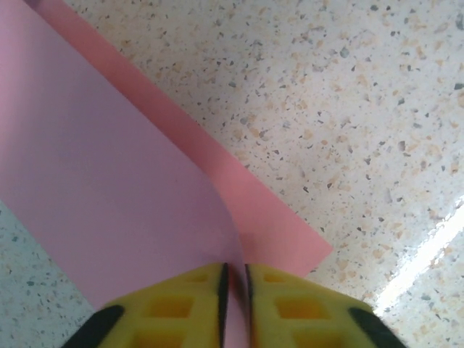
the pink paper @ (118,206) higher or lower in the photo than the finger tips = higher
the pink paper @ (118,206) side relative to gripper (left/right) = left
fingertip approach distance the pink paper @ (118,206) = 4.0cm
